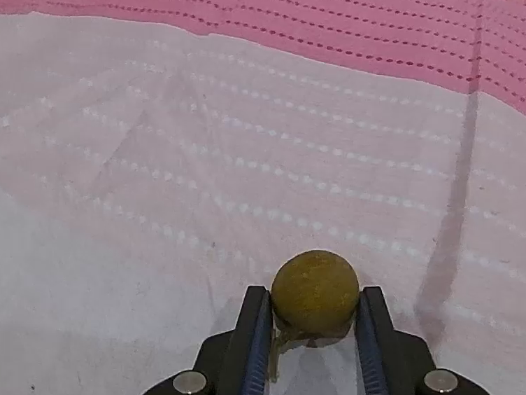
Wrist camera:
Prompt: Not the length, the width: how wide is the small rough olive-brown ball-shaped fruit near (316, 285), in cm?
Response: Something like 2.3 cm.

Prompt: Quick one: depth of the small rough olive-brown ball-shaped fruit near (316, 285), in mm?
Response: The small rough olive-brown ball-shaped fruit near (316, 285) sits about 112 mm away.

